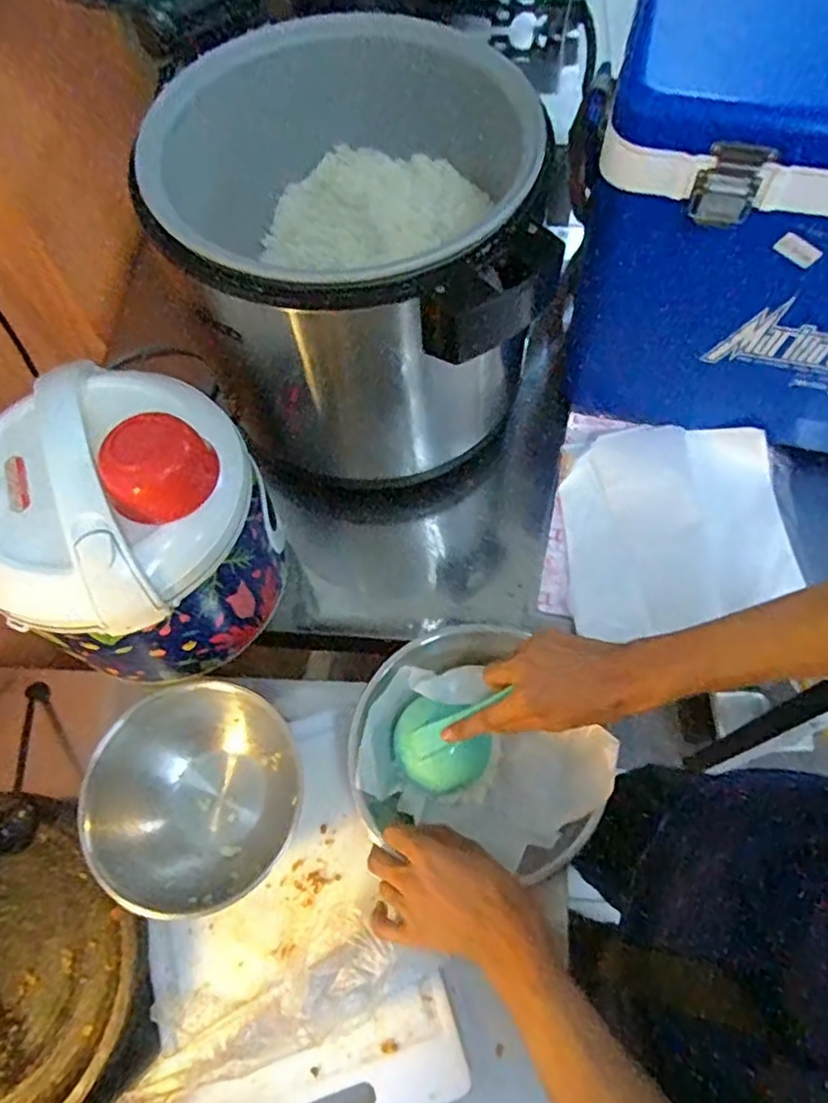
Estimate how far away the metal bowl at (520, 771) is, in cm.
64.1
